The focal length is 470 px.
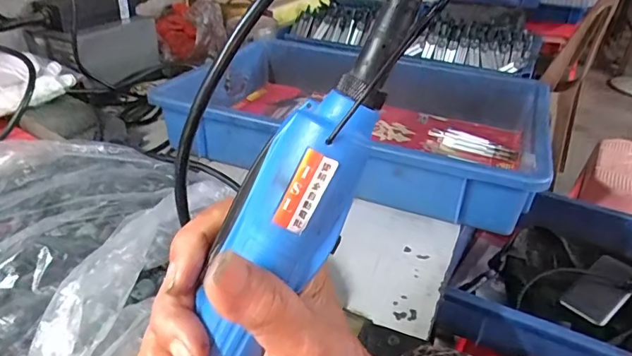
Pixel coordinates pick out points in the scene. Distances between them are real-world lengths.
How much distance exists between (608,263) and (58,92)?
752 mm

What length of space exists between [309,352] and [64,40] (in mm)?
640

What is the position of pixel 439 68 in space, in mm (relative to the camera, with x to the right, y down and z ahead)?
(181, -161, 682)

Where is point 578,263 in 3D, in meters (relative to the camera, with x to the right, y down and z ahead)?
(0.368, 0.119, 0.652)

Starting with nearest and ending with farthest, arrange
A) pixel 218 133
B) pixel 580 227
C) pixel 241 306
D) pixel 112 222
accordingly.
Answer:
pixel 241 306
pixel 112 222
pixel 218 133
pixel 580 227

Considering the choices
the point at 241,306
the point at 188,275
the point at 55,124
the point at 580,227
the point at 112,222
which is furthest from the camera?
the point at 580,227

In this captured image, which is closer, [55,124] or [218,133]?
[218,133]

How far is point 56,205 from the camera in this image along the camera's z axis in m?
0.378

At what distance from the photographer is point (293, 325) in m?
0.168

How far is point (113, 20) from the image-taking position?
0.731m

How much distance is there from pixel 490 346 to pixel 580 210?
26.9 centimetres

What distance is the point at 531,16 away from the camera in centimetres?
173.9

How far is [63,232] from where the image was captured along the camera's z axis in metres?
0.347

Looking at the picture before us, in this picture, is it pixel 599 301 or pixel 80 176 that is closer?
pixel 80 176

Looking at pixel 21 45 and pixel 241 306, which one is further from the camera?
pixel 21 45

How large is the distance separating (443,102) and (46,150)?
520mm

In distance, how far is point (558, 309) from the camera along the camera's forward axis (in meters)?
0.559

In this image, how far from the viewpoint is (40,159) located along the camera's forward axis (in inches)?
15.61

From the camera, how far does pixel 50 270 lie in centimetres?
32.7

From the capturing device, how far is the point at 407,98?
71.1cm

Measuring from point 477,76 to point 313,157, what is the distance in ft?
1.870

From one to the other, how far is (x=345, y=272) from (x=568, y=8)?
1925 millimetres

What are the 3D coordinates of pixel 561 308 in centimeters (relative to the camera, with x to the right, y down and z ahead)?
(29.3, 15.6, 55.7)
